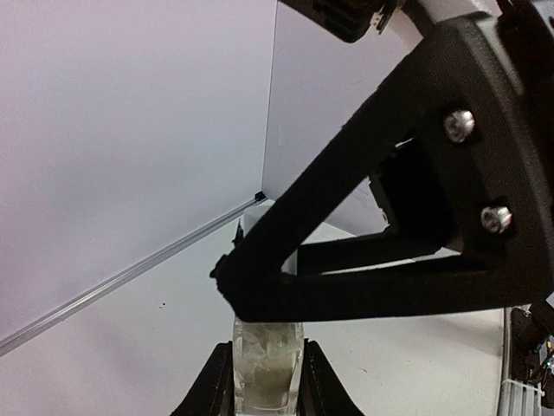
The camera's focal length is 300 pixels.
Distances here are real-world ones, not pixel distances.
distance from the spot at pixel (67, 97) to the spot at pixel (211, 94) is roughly 32.2 cm
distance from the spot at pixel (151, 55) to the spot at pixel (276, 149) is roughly 46.3 cm
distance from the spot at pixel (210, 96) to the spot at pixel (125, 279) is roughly 42.9 cm
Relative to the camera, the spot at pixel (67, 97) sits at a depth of 35.9 cm.
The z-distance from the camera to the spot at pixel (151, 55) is 45.3 cm.
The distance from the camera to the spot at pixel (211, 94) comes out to 61.3 cm.
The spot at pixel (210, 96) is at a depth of 61.1 cm.
